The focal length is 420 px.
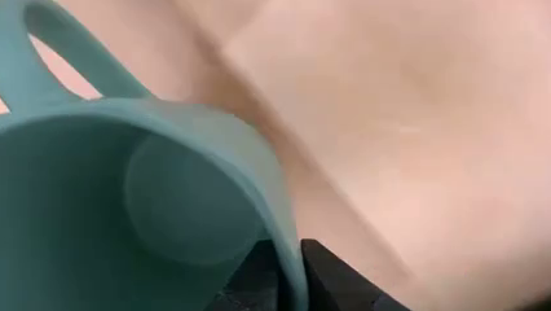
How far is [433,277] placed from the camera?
0.171 metres

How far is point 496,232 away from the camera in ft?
0.532

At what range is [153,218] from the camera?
156mm

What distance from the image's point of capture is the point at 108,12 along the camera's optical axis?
0.175m

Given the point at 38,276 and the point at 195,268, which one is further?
the point at 195,268

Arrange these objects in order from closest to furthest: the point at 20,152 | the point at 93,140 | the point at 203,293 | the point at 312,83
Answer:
1. the point at 20,152
2. the point at 93,140
3. the point at 203,293
4. the point at 312,83

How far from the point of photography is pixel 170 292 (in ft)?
0.476

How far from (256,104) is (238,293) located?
0.354ft

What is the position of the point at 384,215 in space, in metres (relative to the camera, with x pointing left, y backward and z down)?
(-0.044, -0.170, 0.025)

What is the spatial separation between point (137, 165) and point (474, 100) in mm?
123

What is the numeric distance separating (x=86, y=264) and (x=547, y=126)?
0.545 feet

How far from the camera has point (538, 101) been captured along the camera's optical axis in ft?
0.494

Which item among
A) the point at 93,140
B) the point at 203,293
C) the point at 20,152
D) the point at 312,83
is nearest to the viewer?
the point at 20,152

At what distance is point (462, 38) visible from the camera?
151mm

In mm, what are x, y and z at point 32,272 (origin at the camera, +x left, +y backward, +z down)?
(72, -118, 35)

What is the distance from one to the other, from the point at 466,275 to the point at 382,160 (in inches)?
2.29

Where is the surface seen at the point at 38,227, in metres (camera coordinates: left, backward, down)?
(0.071, -0.119, 0.021)

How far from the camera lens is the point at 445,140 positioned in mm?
159

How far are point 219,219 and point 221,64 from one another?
0.063 m

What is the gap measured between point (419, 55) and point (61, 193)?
13.0cm

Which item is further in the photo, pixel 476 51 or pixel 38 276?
pixel 476 51

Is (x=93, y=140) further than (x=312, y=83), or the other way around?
(x=312, y=83)

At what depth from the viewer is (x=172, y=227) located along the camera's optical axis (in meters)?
0.155
